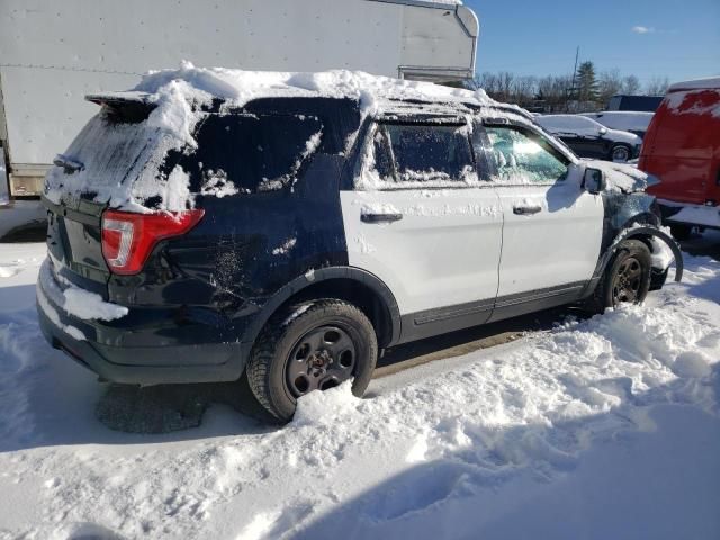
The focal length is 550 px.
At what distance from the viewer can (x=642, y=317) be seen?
14.3ft

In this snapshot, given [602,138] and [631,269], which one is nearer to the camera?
[631,269]

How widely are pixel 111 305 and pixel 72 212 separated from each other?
0.55 m

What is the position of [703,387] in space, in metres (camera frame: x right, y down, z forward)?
(2.13, 0.73, 3.39)

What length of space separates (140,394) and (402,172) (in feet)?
6.87

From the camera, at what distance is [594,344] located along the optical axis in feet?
13.2

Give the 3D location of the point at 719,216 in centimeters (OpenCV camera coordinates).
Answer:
(451, -67, 687)

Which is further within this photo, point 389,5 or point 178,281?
point 389,5

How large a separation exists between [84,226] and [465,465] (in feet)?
7.07

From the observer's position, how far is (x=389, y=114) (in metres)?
3.21

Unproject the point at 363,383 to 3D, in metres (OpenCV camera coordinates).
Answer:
(0.02, 0.68, 3.29)

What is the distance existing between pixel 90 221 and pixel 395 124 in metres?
1.74

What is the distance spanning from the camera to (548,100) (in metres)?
53.9

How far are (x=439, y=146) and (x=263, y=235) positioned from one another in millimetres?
1367

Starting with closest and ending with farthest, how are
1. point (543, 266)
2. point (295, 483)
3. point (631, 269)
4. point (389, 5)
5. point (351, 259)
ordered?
1. point (295, 483)
2. point (351, 259)
3. point (543, 266)
4. point (631, 269)
5. point (389, 5)

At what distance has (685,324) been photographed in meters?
4.42

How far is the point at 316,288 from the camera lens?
3.05m

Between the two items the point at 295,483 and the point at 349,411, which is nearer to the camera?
the point at 295,483

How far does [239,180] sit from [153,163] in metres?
0.40

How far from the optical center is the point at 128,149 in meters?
2.64

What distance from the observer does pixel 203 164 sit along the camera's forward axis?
8.61ft

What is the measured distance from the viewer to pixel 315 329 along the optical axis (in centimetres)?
301

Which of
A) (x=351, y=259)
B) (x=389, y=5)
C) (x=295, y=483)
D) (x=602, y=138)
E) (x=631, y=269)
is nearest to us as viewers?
(x=295, y=483)
